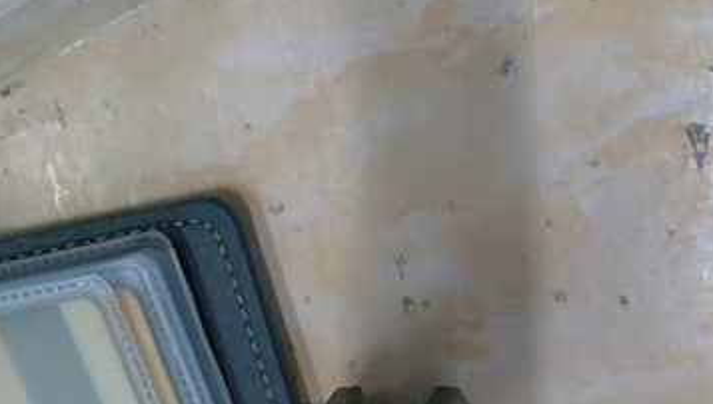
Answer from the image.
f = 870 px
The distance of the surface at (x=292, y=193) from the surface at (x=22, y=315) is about 49 mm.
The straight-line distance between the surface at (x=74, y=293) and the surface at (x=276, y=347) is 33 mm.
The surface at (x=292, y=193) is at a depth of 141 mm.
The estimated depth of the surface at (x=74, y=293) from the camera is 141 mm.
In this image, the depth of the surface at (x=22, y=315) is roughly 145 mm.
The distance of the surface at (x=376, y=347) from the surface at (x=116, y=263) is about 44 mm.
